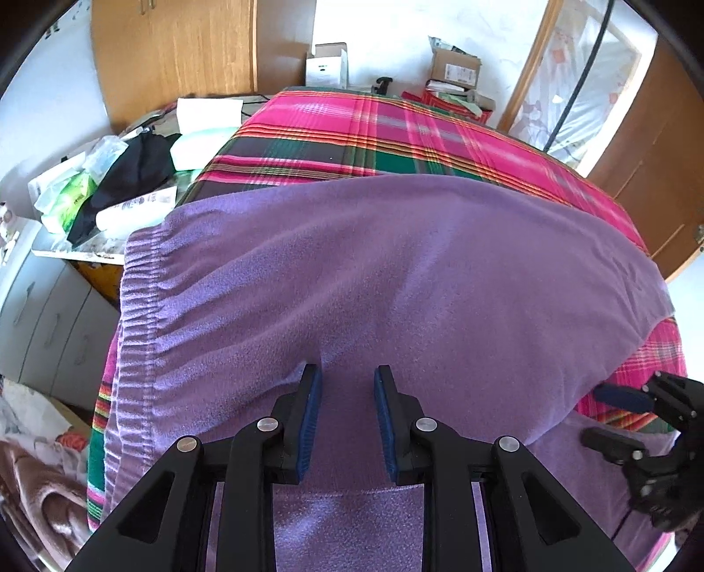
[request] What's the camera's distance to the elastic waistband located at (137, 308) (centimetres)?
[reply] 11.6 cm.
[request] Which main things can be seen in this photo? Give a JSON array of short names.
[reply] ["purple garment", "pink and green cover", "black gripper arms", "wooden cabinet", "grey drawers", "cardboard box", "plastic bag", "black cloth"]
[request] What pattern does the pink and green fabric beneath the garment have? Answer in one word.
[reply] Plaid
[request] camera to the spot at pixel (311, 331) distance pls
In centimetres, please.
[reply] 12.6 cm.
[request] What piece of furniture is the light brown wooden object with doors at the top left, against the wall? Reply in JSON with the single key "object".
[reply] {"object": "cabinet"}
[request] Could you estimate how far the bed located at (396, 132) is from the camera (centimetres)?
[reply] 26.1 cm.
